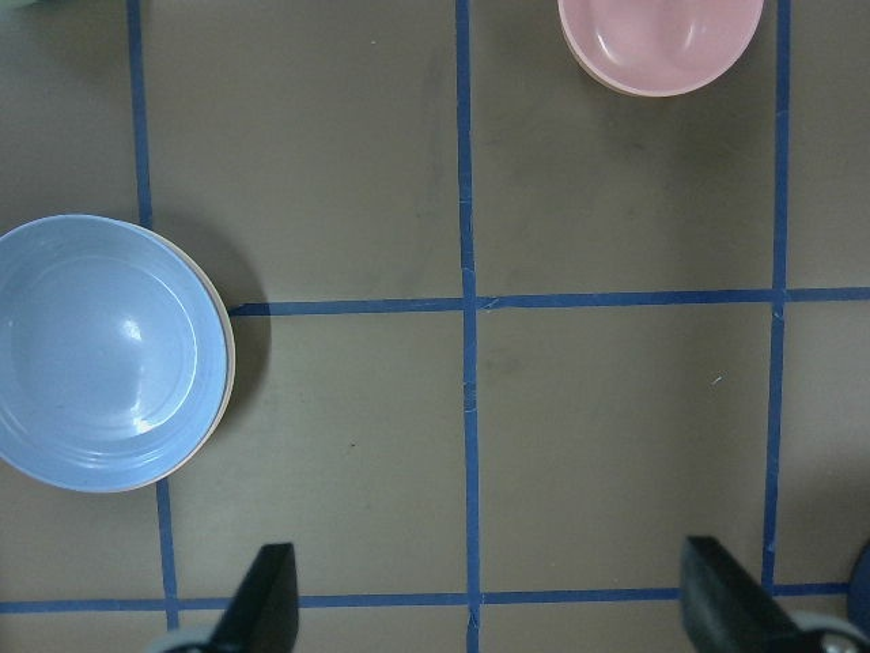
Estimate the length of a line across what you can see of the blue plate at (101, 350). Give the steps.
Physical size ≈ 20.0 cm
Edges: (117, 221), (117, 491)
Size in pixels = 491 − 221 = 270 px
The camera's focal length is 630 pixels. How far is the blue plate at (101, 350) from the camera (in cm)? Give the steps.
Depth = focal length × physical size ÷ size in pixels = 630 × 20.0 ÷ 270 = 46.7 cm
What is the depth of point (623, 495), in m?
0.503
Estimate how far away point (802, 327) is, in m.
0.483
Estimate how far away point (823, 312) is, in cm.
48.2
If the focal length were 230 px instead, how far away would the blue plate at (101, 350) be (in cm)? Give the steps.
Depth = focal length × physical size ÷ size in pixels = 230 × 20.0 ÷ 270 = 17.0 cm
